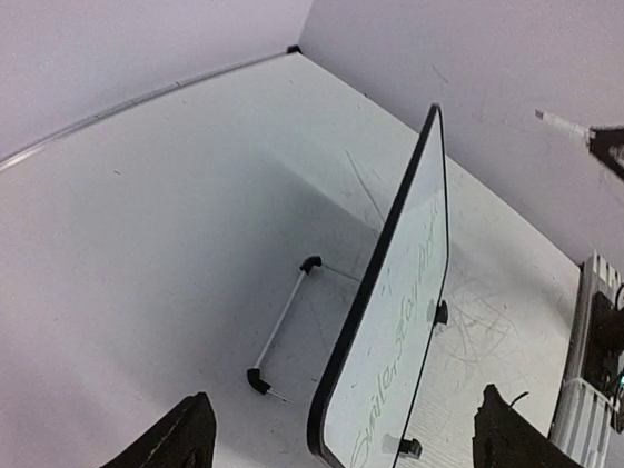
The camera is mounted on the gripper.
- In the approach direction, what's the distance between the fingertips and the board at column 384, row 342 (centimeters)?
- 9.6 cm.
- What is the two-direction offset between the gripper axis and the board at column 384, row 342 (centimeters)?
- Right 2.1 cm, down 6.3 cm.
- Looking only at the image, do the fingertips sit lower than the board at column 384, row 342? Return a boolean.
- True.
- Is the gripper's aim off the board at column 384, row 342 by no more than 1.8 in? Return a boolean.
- False
